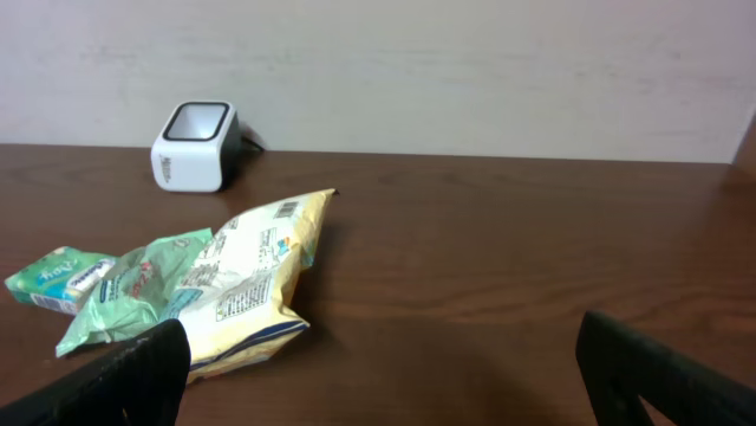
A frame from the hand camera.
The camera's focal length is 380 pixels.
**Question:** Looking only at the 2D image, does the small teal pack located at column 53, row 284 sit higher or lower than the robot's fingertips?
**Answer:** Higher.

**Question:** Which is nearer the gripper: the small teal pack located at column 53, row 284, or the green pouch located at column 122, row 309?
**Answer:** The green pouch.

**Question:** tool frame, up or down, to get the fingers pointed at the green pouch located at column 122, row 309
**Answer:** Down.

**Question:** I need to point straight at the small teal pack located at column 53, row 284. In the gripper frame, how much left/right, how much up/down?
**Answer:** 260 mm left; 110 mm down.

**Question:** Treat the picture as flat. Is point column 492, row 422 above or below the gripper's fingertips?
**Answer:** Below.

